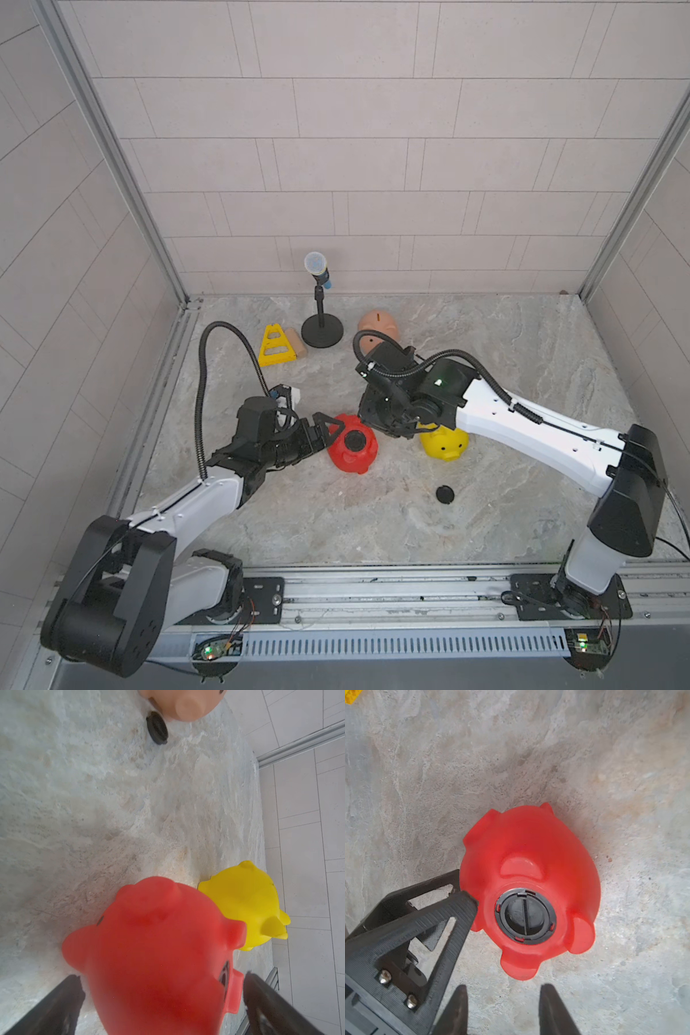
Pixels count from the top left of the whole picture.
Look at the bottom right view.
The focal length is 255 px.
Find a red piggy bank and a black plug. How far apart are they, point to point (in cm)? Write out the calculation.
Red piggy bank: pixel (537, 854), depth: about 16.3 cm
Black plug: pixel (525, 916), depth: about 18.0 cm
Difference in the image plane: about 4.1 cm
Depth difference = 18.0 - 16.3 = 1.7 cm
Straight-line distance = sqrt(difference in the image plane^2 + depth difference^2) = sqrt(4.1^2 + 1.7^2) = 4.4 cm
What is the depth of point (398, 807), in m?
0.351
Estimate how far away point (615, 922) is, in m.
0.248
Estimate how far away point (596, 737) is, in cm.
22.5
